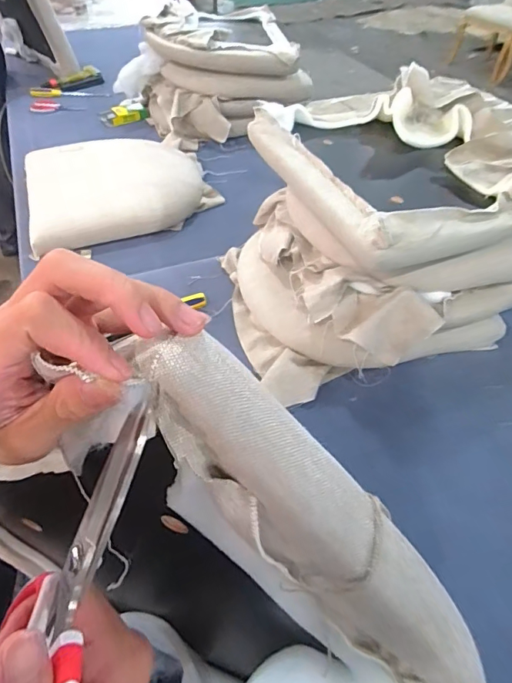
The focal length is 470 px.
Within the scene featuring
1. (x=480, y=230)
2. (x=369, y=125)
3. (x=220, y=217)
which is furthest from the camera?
(x=220, y=217)

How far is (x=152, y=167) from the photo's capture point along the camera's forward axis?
1.209 m

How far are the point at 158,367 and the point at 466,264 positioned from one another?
0.764 meters

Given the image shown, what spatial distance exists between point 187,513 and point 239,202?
1.100m

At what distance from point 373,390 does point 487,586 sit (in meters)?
0.322

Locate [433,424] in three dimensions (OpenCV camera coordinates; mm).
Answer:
(305, 139, 863)

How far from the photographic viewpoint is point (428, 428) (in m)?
0.858

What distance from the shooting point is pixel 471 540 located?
769 millimetres

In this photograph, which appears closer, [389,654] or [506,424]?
[389,654]

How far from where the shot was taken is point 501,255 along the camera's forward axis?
847 millimetres

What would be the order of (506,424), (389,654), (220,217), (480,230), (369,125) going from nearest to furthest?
(389,654) → (480,230) → (506,424) → (369,125) → (220,217)

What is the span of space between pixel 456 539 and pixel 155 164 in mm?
1076

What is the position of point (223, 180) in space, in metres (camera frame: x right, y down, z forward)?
(-0.097, -0.479, 1.337)

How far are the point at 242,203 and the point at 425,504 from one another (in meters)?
0.837

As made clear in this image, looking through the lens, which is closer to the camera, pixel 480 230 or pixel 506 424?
pixel 480 230

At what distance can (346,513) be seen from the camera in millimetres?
262

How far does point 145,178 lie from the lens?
116.7cm

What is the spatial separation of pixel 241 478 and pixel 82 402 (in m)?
0.087

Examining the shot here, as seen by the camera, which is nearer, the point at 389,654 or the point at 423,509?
the point at 389,654

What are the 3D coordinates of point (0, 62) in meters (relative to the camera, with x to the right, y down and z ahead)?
(-0.983, -1.070, 1.625)

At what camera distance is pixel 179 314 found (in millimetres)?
207

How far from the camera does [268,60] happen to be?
133.8cm

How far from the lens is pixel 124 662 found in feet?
0.703
